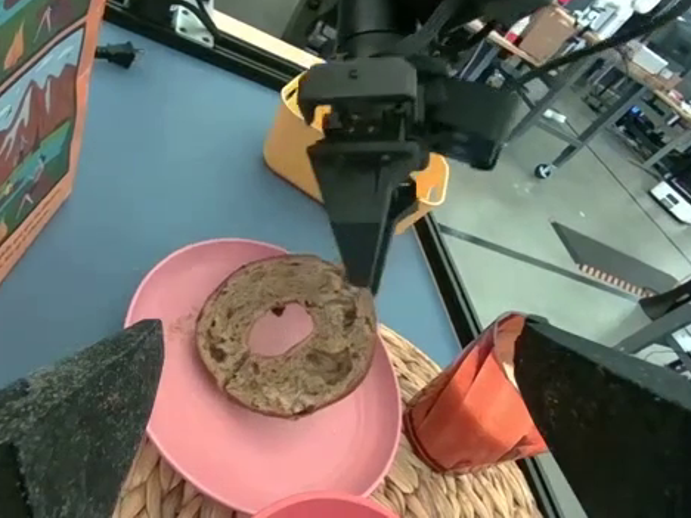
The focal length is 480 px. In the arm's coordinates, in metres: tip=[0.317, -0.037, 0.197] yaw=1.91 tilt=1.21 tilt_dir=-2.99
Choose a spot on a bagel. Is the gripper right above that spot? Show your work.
Bagel: at (285, 331)
Spot straight below the gripper: below the image
Error right in the image ≈ 0.062 m
Error up in the image ≈ 0.129 m
Image right, in the arm's axes = (cos(yaw), sin(yaw)) = (cos(1.91), sin(1.91)) = (-0.333, 0.943)
Image up, in the arm's axes = (-sin(yaw), cos(yaw)) = (-0.943, -0.333)
Move = error right × image right + error up × image up = 0.062 × (-0.333, 0.943) + 0.129 × (-0.943, -0.333) = (-0.142, 0.016) m
Goal = tip + move = (0.317, -0.037) + (-0.142, 0.016) = (0.175, -0.021) m
Distance to move = √((-0.142)² + 0.016²) = 0.143 m
Lined up (within 0.02 m)? 0.143 ≥ 0.02, so no
